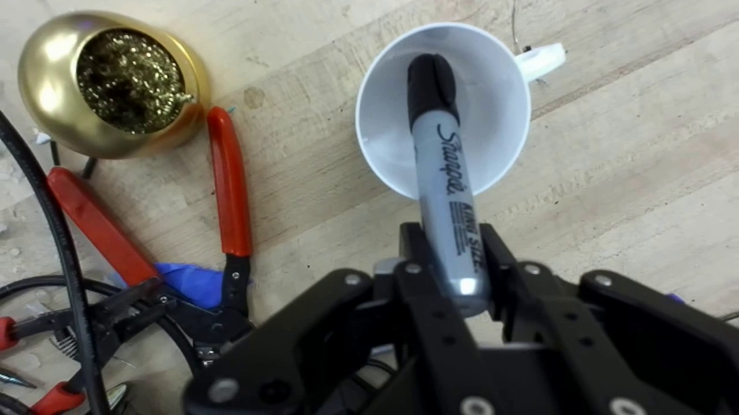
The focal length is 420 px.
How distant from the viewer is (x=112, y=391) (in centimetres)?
28.0

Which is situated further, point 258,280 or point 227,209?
point 258,280

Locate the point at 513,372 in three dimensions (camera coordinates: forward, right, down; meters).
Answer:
(0.089, 0.030, 0.035)

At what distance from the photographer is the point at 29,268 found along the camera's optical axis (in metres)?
0.26

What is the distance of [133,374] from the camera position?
11.18 inches

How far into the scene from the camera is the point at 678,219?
11.23 inches

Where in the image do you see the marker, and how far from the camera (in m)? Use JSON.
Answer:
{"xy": [447, 168], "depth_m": 0.169}

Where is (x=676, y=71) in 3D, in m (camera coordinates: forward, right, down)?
(0.259, 0.186, -0.084)

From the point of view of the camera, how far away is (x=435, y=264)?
14.8 cm

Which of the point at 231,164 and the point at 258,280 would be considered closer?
the point at 231,164

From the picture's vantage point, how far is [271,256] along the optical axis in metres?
0.27

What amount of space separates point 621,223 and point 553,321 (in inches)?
8.88

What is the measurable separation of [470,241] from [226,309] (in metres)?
0.18

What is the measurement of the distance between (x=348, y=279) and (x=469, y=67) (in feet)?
0.42

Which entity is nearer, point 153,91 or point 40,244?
point 153,91

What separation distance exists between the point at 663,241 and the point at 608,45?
0.14 metres

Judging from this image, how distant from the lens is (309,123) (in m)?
0.25

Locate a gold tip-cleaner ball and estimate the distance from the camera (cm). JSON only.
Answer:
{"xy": [58, 86], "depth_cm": 17.2}

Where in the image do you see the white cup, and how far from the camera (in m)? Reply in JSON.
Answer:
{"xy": [496, 109], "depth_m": 0.193}

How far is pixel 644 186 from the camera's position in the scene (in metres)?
0.28
